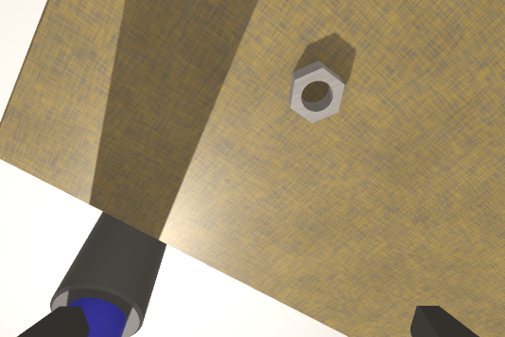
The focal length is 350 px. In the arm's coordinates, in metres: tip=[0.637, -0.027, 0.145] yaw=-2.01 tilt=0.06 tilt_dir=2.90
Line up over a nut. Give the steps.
Nut: pixel (324, 103)
Spot straight below the gripper: (253, 100)
Gap right in the image ≈ 0.049 m
Gap up in the image ≈ 0.000 m
Image right, in the arm's axes = (cos(yaw), sin(yaw)) = (cos(-2.01), sin(-2.01)) = (-0.425, -0.905)
Image up, in the arm's axes = (-sin(yaw), cos(yaw)) = (0.905, -0.425)
Move = gap right × image right + gap up × image up = 0.049 × (-0.425, -0.905) + 0.000 × (0.905, -0.425) = (-0.021, -0.044) m
Target = tip + move = (0.637, -0.027) + (-0.021, -0.044) = (0.616, -0.071) m
Distance to move = √((-0.021)² + (-0.044)²) = 0.049 m
Lined up to begin with (within 0.02 m)? 0.049 ≥ 0.02, so no
